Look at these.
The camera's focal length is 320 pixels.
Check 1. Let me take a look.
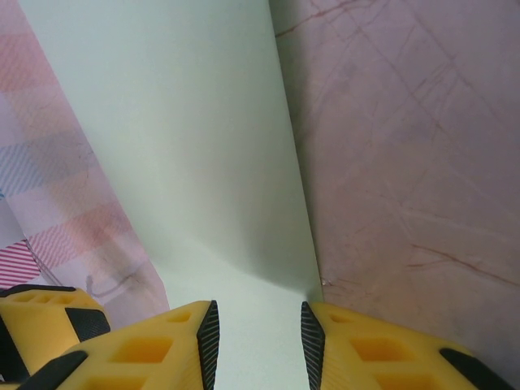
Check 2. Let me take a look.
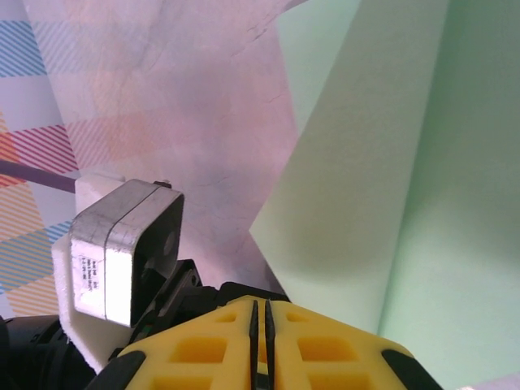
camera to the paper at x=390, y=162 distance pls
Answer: 11.0 centimetres
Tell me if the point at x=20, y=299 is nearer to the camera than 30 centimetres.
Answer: No
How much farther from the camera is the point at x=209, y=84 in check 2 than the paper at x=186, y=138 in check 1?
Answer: 8.2 centimetres
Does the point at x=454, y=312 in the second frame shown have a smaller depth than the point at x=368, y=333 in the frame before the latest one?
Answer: No
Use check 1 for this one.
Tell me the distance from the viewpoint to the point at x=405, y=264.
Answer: 6.4 centimetres
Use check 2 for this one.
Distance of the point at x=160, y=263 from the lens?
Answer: 12.9 centimetres
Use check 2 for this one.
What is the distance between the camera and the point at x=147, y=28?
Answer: 21.1 centimetres
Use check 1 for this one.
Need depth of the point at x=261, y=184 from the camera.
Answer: 8.1 centimetres
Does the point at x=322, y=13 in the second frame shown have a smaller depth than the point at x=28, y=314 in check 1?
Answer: Yes
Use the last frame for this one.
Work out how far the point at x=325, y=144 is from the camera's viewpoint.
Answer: 12.8 centimetres
